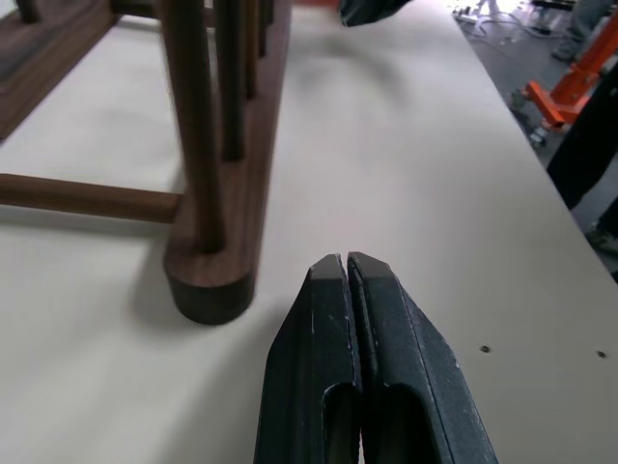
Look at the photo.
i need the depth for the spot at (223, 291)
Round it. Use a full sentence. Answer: From the lens, the spot at (223, 291) is about 0.11m away.
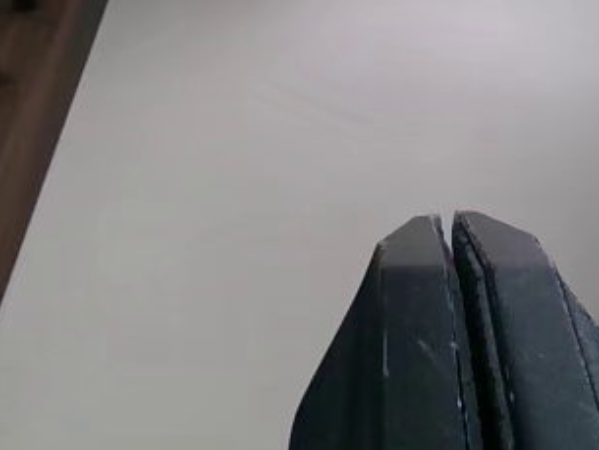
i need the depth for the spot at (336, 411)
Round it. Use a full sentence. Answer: From the lens, the spot at (336, 411) is about 0.07m away.
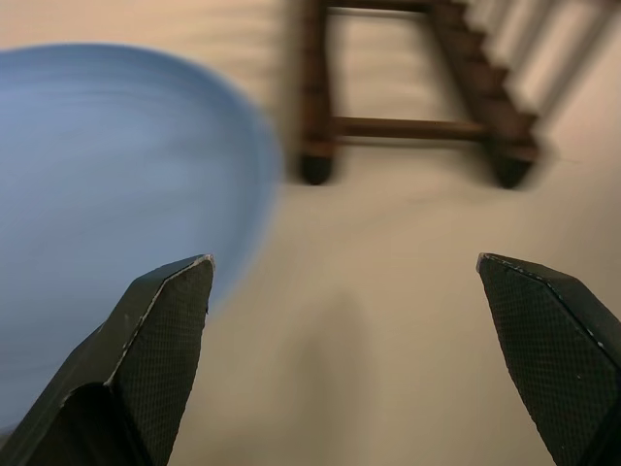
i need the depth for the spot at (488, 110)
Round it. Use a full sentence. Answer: From the lens, the spot at (488, 110) is about 0.21m away.
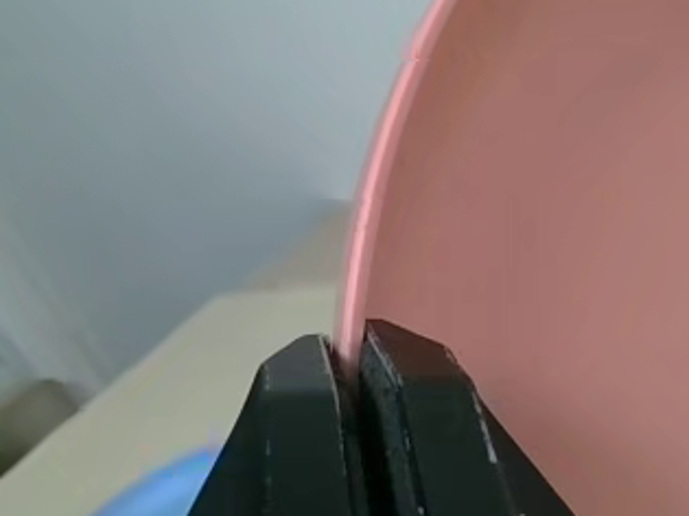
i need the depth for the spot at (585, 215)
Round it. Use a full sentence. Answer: From the lens, the spot at (585, 215) is about 0.13m away.
